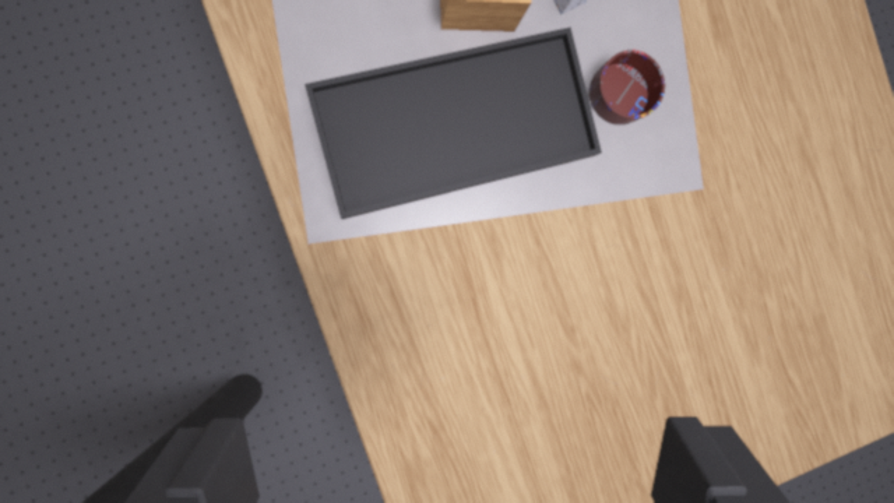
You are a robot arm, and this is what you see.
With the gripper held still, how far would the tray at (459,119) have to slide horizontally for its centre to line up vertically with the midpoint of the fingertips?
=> approx. 17.0cm
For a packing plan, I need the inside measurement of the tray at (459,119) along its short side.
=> approx. 10.9cm
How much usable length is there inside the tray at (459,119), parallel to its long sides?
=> approx. 23.7cm
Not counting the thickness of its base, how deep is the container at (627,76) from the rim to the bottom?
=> approx. 2.5cm
